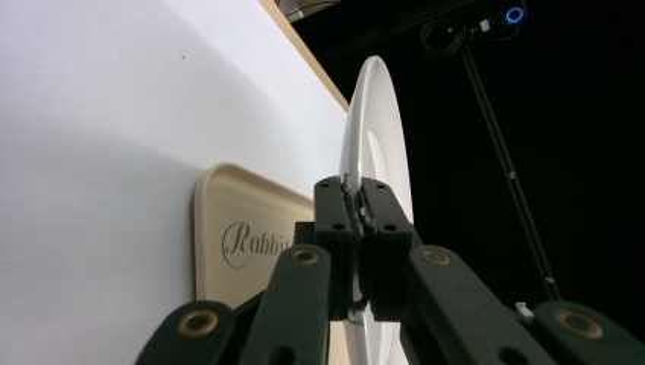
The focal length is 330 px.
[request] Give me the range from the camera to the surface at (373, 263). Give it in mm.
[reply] 84 mm
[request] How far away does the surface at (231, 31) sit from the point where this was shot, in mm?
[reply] 300 mm
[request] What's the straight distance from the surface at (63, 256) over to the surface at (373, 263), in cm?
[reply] 11.8 cm
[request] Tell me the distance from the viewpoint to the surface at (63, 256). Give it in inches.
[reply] 4.9 in
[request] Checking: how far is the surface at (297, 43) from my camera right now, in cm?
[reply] 49.1 cm
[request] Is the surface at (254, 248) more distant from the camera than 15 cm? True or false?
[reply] true
